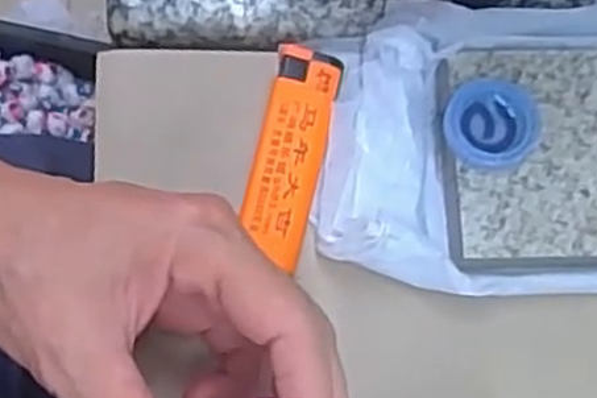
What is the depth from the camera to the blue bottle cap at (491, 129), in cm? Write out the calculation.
Edge pixels: (442, 123), (540, 123)
Actual size across the line of sight ≈ 3.3 cm
Size in the image = 540 - 442 = 98 px
Focal length ≈ 910 px
Depth = focal length · actual size / size in the image = 910 · 3.3 / 98 = 30.6 cm
